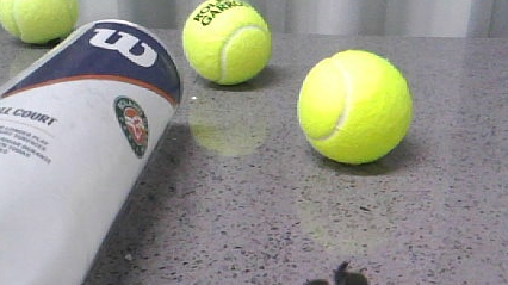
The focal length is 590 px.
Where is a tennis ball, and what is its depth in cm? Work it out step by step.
Position in the image: (227, 36)
Endpoints: (195, 9), (257, 72)
Span in the image = sqrt((257 - 195)**2 + (72 - 9)**2) = 88 px
Actual span ~ 6.5 cm
Distance from the camera = focal length * actual span / span in the image = 590 * 6.5 / 88 = 43.6 cm
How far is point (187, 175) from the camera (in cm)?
33.0
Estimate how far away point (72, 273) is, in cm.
20.2
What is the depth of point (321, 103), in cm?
32.5
